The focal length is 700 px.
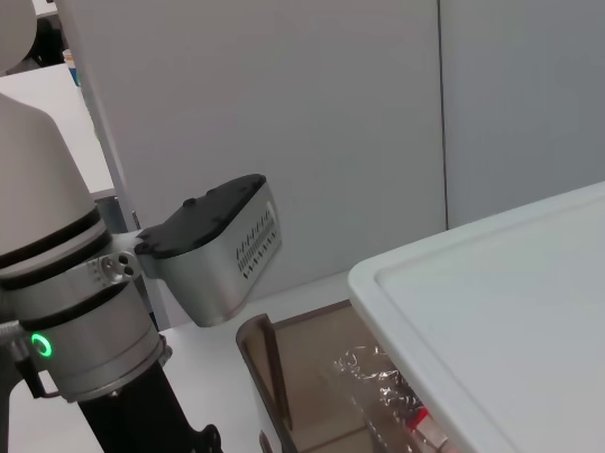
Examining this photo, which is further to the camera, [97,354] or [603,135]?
[603,135]

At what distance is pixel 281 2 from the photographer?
0.757 metres

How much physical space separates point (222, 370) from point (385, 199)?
34.5 cm

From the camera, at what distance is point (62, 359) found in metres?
0.352

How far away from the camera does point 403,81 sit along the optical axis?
0.872 metres

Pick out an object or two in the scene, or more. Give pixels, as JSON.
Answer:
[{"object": "open drawer", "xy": [310, 389]}]

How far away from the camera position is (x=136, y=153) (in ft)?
2.556

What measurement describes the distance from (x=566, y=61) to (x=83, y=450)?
2.021 feet

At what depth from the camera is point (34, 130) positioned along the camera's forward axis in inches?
13.42

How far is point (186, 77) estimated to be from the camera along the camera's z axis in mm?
757

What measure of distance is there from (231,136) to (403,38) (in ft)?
0.780

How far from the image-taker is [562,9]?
2.284ft

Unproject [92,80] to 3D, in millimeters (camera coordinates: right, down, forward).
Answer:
(-217, -152, 723)

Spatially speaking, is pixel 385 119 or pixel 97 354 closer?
pixel 97 354

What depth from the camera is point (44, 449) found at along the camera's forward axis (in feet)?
2.235

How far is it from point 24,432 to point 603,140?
0.654m

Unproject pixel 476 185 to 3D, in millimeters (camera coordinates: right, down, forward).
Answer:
(231, -55, 934)

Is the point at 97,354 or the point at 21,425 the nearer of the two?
the point at 97,354
